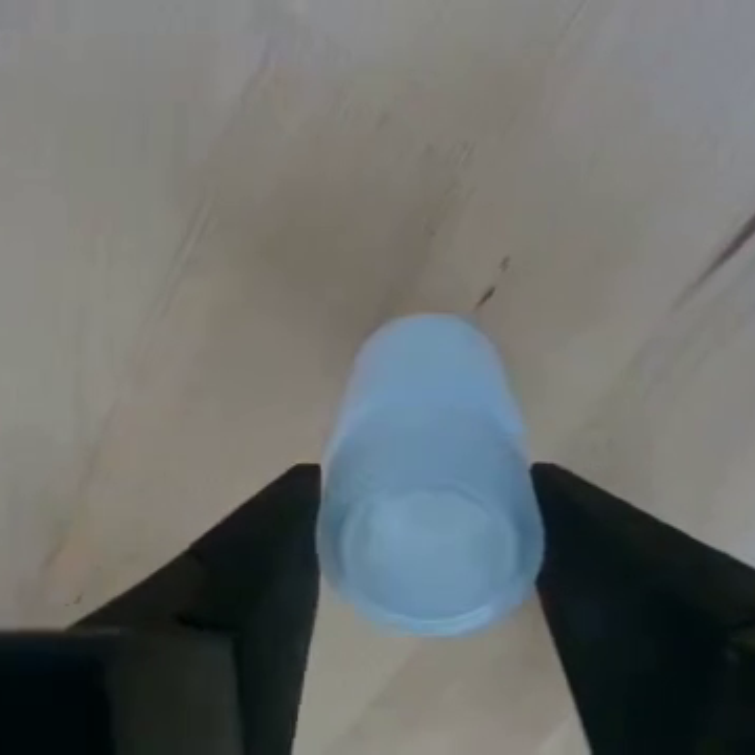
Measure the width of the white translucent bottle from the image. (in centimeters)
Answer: 2.8 cm
